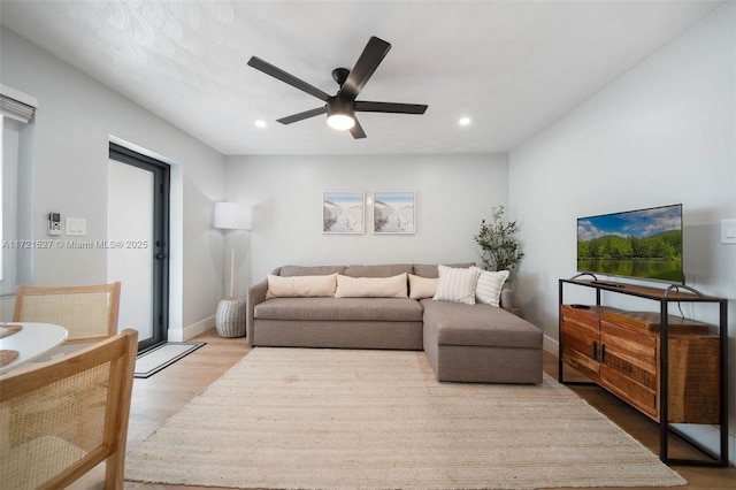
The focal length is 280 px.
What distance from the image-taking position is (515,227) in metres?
3.64

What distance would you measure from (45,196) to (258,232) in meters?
2.22

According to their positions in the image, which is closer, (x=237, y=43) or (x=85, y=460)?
(x=85, y=460)

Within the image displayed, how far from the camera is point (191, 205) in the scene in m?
3.28

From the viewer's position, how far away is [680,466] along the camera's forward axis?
1.43 m

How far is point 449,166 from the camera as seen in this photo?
388 centimetres

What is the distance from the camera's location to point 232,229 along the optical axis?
365 centimetres

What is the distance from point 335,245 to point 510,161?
107 inches

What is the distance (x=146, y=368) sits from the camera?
8.03 feet

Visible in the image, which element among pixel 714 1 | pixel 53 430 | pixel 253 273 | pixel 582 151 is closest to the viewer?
pixel 53 430

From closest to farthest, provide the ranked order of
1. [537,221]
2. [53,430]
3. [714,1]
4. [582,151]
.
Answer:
[53,430], [714,1], [582,151], [537,221]

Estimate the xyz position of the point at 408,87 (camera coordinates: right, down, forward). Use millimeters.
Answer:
(334, -1283, 2252)

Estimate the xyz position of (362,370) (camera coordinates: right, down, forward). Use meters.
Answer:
(-0.05, 1.10, 2.40)

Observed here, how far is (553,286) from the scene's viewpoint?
9.36 ft

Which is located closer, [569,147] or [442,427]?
[442,427]

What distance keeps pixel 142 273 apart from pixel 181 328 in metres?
0.73

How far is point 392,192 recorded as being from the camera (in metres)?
3.90

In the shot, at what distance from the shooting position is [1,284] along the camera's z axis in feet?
5.59

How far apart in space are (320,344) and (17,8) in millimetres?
3081

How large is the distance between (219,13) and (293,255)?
112 inches

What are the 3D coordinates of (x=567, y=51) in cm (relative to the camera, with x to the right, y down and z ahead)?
(132, -128, 183)

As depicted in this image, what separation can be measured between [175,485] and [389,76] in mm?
2764

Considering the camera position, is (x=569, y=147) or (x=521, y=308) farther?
(x=521, y=308)
